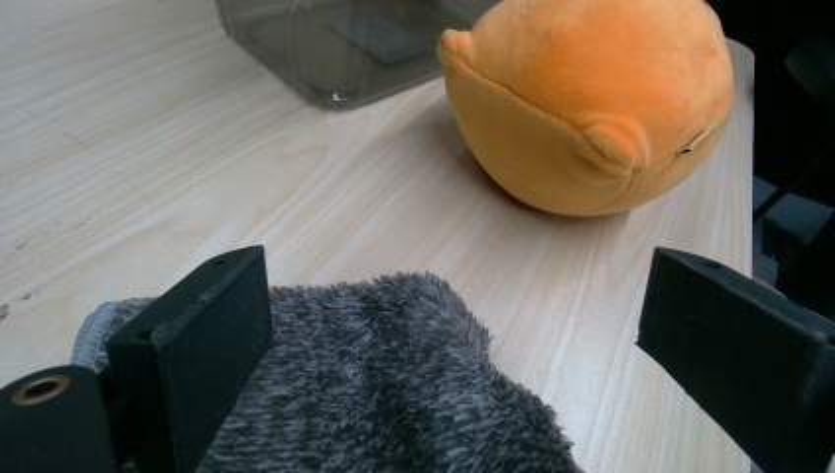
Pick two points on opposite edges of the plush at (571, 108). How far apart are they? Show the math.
Real size ≈ 12.2 cm
Opposite edges: (453, 108), (731, 108)
Size in the image = 731 − 453 = 278 px
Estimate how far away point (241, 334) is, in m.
0.081
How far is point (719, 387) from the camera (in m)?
0.070
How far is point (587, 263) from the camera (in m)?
0.218
